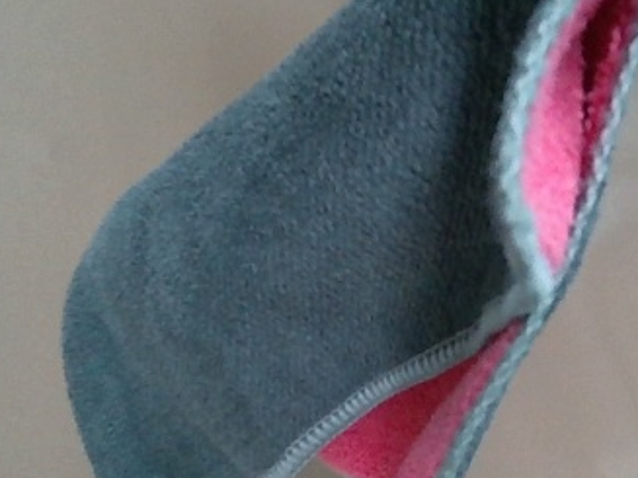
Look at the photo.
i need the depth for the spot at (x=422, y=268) approximately 126 mm
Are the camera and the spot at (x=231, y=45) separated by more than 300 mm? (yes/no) yes
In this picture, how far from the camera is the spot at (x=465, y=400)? approximately 121 mm
